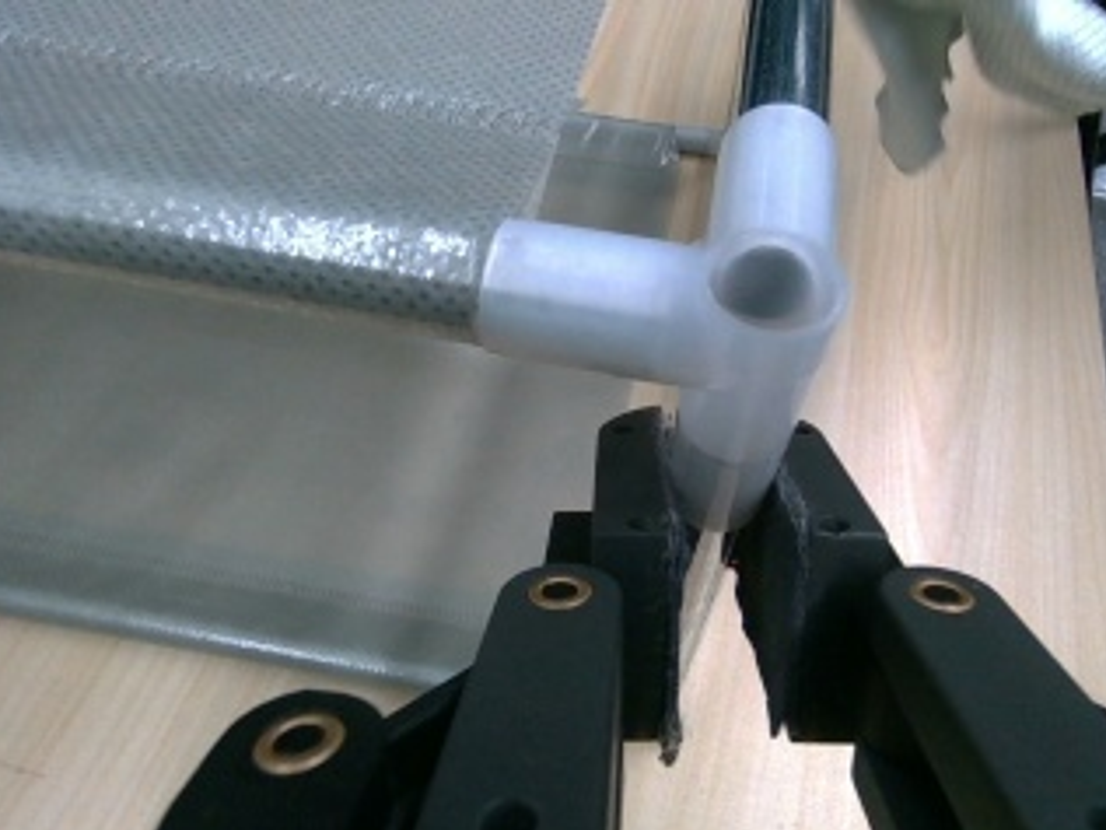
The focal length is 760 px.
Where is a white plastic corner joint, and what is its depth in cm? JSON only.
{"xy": [705, 316], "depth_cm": 6.6}
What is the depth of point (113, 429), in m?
0.271
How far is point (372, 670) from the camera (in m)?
0.233
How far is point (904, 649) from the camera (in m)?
0.066
